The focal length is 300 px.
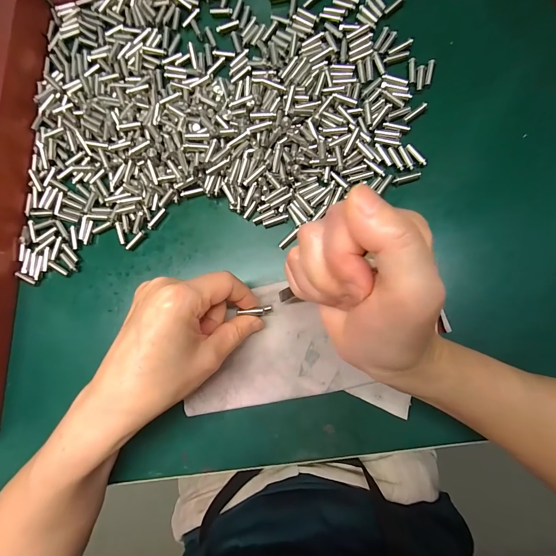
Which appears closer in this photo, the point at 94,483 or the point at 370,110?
the point at 94,483

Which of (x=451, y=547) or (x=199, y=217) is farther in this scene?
(x=451, y=547)

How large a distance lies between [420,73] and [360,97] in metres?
0.05

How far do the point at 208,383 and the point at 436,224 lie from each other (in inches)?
15.90

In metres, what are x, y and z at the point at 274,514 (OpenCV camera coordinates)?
(-0.004, 0.258, 0.329)

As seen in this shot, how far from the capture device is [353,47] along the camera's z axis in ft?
0.82

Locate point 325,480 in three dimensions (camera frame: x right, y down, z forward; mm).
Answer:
(57, 245, 367)

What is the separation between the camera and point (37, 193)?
0.27m

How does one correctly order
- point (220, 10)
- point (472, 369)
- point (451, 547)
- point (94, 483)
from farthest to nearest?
point (451, 547)
point (220, 10)
point (94, 483)
point (472, 369)

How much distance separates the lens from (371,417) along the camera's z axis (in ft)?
0.71

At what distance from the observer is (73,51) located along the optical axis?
28.2 cm

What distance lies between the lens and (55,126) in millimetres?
271

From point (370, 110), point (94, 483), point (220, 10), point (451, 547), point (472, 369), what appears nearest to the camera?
point (472, 369)

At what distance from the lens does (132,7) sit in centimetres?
27.8

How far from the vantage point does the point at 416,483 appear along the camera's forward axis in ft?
1.16

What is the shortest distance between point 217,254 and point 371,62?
20.2 centimetres

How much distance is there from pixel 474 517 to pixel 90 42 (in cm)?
70.9

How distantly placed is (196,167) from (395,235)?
0.18 metres

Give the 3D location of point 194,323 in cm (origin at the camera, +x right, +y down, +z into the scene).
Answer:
(-4.9, 2.7, 17.5)

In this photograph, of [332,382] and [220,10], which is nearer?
[332,382]

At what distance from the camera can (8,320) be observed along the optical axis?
0.841 ft

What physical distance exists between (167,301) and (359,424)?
0.16 meters

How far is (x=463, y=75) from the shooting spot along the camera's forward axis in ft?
1.16
